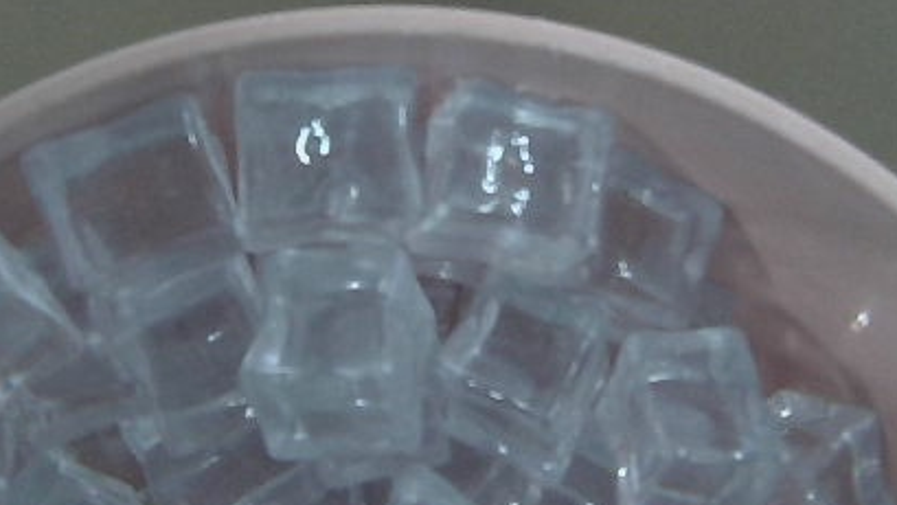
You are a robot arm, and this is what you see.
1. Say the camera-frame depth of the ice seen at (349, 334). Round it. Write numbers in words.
fourteen centimetres
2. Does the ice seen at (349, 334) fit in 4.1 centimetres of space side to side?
yes
